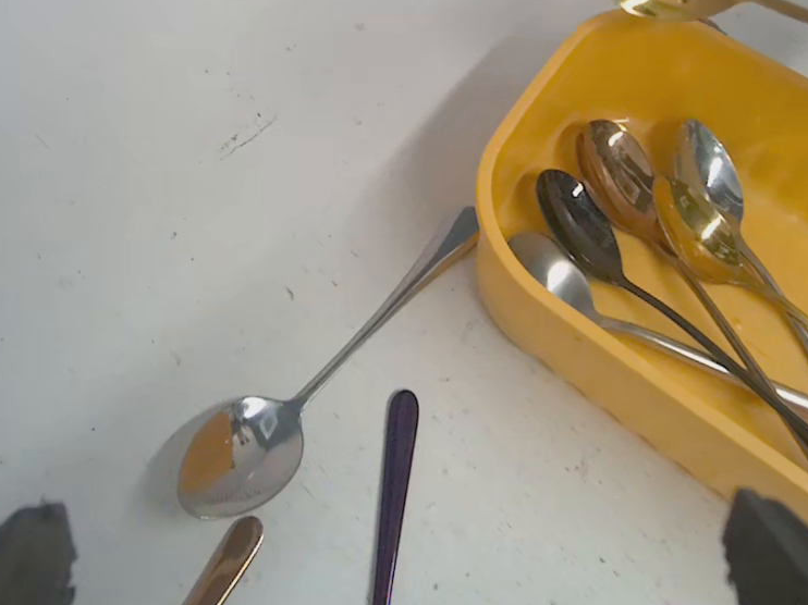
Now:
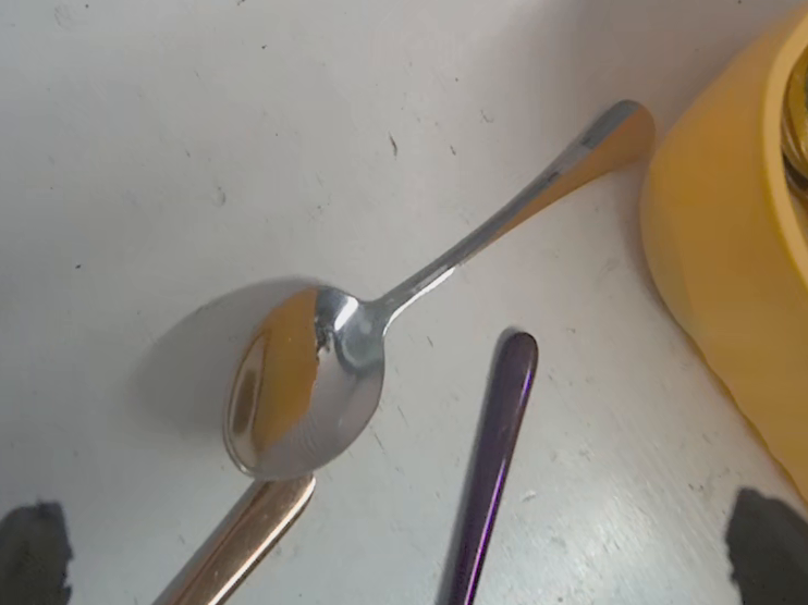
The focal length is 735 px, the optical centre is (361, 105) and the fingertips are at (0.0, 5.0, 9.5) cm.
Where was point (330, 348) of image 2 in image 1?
[245, 435]
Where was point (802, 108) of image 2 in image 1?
[596, 164]
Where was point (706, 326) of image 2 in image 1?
[541, 351]
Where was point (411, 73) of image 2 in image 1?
[296, 242]
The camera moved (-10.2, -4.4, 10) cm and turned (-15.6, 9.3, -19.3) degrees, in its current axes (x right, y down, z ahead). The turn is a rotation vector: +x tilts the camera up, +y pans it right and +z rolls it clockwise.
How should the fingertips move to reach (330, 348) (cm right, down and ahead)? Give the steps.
Same point in image 1: (245, 435)
Lens distortion: small
With the camera's turn undone = (245, 435) rotated by (15.6, -9.3, 19.3) degrees = (64, 155)
Disparity in x = 64 - 330 = -266 px
Pixels from centre = 64 - 361 = -297 px
Depth = (focal length * move right - pixels from centre * move ahead) / disparity = (735 * (-10.2) - (-297) * 10) / (-266) = (-7497 - (-2970)) / (-266) = -4527 / (-266) = 17.0 cm
Right of the camera ≈ -0.8 cm
Down from the camera ≈ 5.3 cm
From the fingertips = (right, down, depth) - fingertips = (-0.8, 5.3, 17.0) - (0.0, 5.0, 9.5) = (-0.8, 0.3, 7.5) cm
Between the fingers? no
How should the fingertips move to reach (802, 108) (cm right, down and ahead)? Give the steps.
Same point in image 1: (596, 164)
Lens distortion: small
With the camera's turn undone = (596, 164) rotated by (15.6, -9.3, 19.3) degrees = (474, 20)
Disparity in x = 474 - 802 = -328 px
Pixels from centre = 474 - 361 = 113 px
Depth = (focal length * move right - pixels from centre * move ahead) / disparity = (735 * (-10.2) - 113 * 10) / (-328) = (-7497 - 1130) / (-328) = -8627 / (-328) = 26.3 cm
Right of the camera ≈ 15.6 cm
Down from the camera ≈ 0.0 cm
From the fingertips = (right, down, depth) - fingertips = (15.6, 0.0, 26.3) - (0.0, 5.0, 9.5) = (15.6, -5.0, 16.8) cm
Between the fingers? no
